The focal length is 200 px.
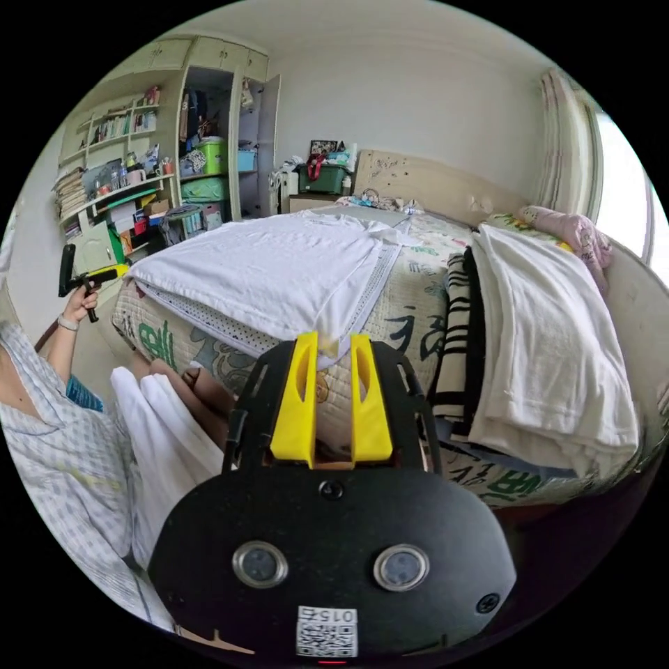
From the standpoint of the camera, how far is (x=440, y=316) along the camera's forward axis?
0.368m

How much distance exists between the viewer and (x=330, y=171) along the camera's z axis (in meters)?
2.128

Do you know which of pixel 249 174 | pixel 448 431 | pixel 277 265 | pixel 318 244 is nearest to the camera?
pixel 448 431

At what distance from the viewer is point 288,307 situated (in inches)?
12.69

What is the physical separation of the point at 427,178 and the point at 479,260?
2.916 m

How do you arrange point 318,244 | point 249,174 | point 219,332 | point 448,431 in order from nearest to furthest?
point 448,431
point 219,332
point 318,244
point 249,174

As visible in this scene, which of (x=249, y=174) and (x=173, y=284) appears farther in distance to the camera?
(x=249, y=174)

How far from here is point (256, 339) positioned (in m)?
0.309

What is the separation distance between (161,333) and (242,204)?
3854 mm

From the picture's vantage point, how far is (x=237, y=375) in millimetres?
361

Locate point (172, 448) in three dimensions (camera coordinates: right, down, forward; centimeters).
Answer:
(-18.4, 12.3, 16.3)

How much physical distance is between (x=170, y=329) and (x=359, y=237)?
0.669m

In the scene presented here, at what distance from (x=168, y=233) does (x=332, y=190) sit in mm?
2198

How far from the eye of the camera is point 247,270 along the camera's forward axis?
1.327 feet

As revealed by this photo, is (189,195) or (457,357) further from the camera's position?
(189,195)

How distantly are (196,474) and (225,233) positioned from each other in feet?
2.694

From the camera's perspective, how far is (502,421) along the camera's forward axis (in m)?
0.152

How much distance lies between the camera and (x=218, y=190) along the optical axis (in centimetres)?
220.5

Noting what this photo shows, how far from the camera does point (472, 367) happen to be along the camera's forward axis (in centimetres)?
22.6

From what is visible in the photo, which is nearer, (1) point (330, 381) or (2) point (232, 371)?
(1) point (330, 381)

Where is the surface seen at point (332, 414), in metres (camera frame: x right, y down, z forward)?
(0.001, 0.102, 0.267)

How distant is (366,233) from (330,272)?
0.450 m

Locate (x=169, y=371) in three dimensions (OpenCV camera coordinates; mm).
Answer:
(-224, 42, 217)
